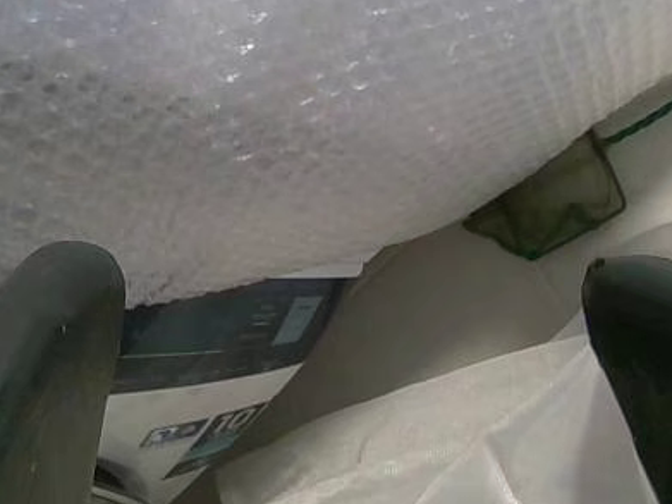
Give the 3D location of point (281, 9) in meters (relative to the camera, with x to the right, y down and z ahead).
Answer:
(-0.013, -0.059, 0.166)

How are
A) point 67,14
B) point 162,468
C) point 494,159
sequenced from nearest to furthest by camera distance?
1. point 67,14
2. point 494,159
3. point 162,468

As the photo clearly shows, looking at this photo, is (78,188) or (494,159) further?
(494,159)

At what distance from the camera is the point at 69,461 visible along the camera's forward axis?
76 millimetres

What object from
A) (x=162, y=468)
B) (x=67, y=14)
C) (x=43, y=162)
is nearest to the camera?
(x=67, y=14)

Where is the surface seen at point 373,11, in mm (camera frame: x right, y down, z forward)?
(10, -63, 180)

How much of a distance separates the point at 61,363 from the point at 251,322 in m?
0.337

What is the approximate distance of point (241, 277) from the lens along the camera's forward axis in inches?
11.34

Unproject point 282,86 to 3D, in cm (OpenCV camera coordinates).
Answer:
(-1.5, -4.5, 18.8)

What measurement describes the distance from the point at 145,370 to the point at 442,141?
20.9 centimetres

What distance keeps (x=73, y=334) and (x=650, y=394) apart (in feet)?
0.224

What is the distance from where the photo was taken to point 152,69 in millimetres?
165

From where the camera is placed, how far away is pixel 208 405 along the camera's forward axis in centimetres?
44.2

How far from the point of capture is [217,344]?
396 millimetres

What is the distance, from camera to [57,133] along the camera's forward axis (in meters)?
0.170

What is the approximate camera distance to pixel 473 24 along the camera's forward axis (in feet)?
0.665

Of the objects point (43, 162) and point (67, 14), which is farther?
point (43, 162)

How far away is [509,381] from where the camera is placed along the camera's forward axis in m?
0.405

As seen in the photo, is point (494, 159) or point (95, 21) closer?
point (95, 21)

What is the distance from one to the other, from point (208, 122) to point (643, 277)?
126mm

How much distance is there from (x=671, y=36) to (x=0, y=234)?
25.1 cm

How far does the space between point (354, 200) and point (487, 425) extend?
0.649 feet

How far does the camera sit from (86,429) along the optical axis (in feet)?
0.271
